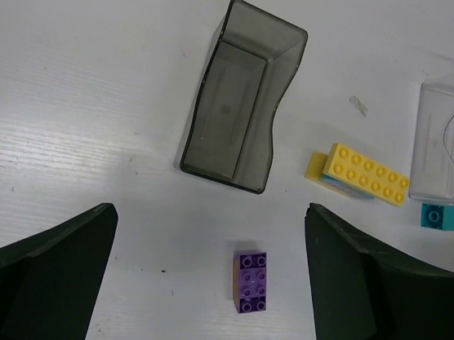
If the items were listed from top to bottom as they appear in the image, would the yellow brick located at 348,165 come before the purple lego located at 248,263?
yes

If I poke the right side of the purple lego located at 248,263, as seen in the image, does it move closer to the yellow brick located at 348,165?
no

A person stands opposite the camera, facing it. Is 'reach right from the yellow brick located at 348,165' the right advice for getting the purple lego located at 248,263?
yes

